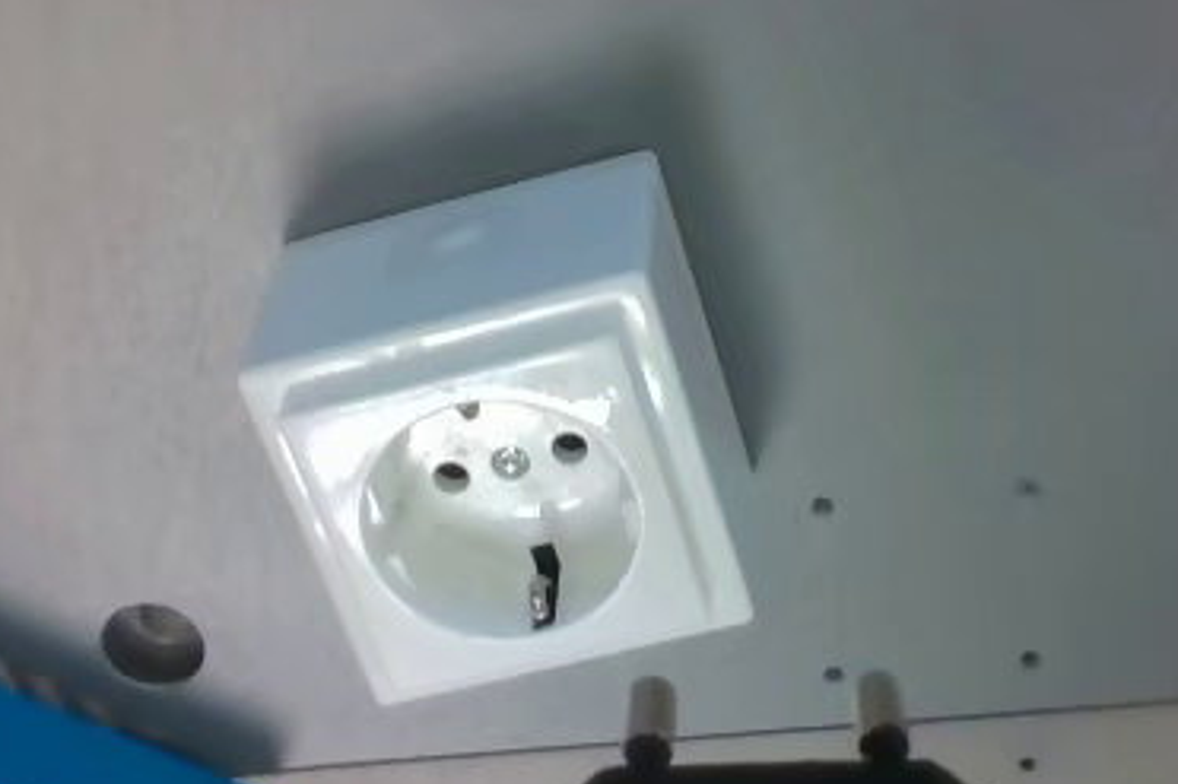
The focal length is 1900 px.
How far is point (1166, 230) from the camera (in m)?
0.312
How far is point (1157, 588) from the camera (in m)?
0.346
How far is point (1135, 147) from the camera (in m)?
0.305
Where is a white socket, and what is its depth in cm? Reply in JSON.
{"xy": [484, 388], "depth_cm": 26.9}
